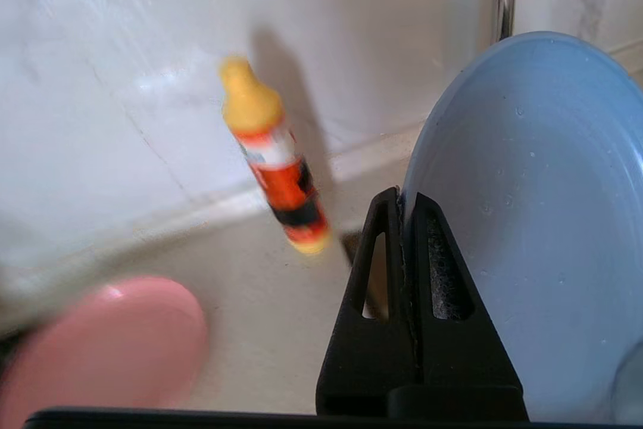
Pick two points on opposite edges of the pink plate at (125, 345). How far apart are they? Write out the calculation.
Actual size ≈ 21.2 cm
Edge pixels: (10, 364), (207, 332)
Size in pixels = sqrt((207 - 10)^2 + (364 - 332)^2) = 200 px
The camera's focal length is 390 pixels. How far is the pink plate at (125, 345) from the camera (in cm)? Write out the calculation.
Distance from the camera = focal length * actual size / size in pixels = 390 * 21.2 / 200 = 41.3 cm
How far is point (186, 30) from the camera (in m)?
0.418
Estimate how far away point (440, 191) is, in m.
0.162
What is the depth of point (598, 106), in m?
0.197
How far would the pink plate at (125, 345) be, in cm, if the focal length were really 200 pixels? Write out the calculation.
Distance from the camera = focal length * actual size / size in pixels = 200 * 21.2 / 200 = 21.2 cm
